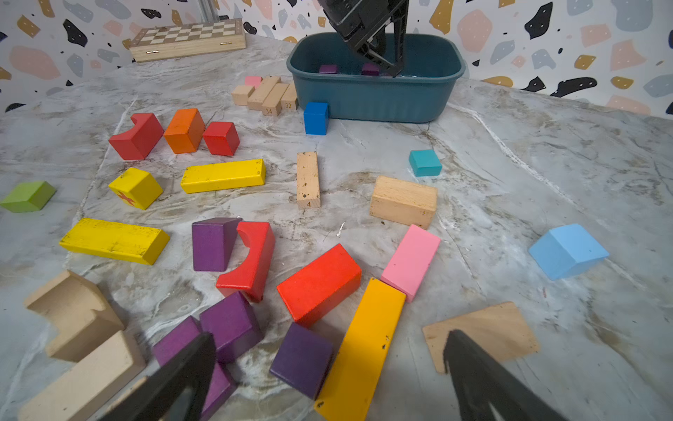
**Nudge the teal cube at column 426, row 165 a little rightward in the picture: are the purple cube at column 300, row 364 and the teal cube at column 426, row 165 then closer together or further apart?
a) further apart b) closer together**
a

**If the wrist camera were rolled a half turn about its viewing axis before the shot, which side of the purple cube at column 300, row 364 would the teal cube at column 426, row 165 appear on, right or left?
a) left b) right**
a

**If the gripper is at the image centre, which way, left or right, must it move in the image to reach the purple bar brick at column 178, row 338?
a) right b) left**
b

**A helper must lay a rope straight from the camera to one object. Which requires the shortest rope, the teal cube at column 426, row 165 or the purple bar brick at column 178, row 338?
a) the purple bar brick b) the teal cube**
a

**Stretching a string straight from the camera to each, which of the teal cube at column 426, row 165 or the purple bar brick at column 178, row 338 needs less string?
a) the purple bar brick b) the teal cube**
a

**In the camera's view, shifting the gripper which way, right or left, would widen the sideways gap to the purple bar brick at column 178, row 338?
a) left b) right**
b

